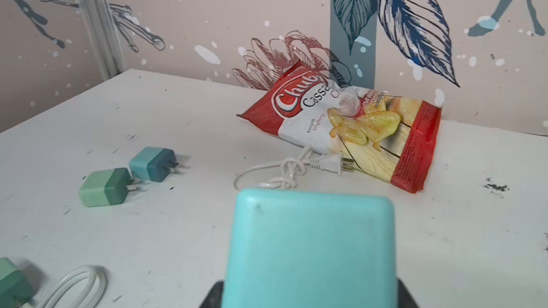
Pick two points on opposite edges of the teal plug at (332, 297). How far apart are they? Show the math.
Physical size: about 4.0 cm
Edge pixels: (222, 297), (397, 297)
Apparent size = 397 - 222 = 175 px
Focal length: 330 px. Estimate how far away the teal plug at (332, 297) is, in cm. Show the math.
Distance = focal length * physical size / apparent size = 330 * 4.0 / 175 = 7.5 cm
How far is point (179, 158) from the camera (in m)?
0.492
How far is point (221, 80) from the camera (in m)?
0.739
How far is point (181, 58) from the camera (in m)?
0.754
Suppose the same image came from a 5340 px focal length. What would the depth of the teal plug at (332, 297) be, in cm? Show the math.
Distance = focal length * physical size / apparent size = 5340 * 4.0 / 175 = 122.1 cm
